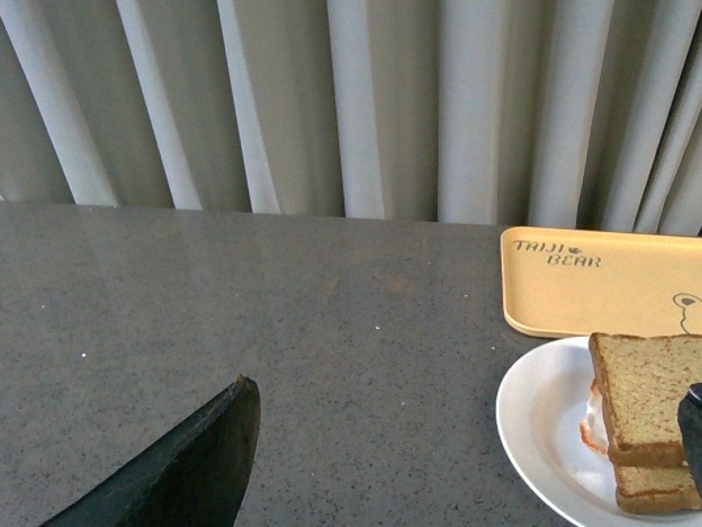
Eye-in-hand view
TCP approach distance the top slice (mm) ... 214
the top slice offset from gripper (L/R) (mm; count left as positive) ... -154
